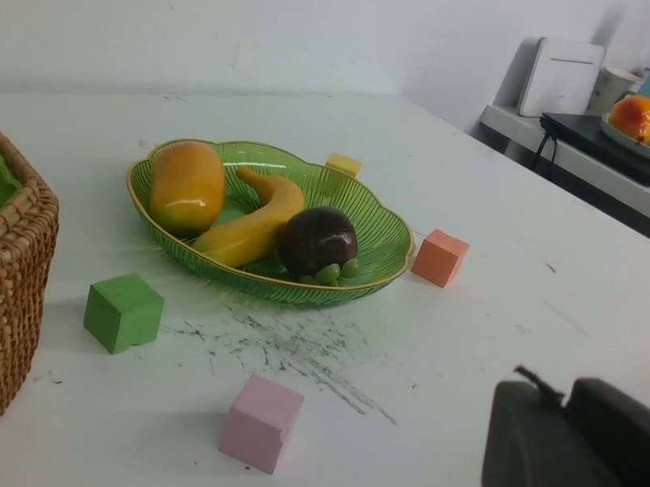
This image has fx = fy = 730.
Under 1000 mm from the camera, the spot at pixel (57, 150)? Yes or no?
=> Yes
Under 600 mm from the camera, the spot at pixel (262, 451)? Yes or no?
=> Yes
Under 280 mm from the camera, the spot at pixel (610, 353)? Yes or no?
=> No
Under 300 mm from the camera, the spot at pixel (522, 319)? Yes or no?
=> No
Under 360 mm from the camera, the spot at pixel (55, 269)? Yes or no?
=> No
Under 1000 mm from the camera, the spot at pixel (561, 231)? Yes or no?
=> Yes
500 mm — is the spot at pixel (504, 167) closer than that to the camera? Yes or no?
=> No
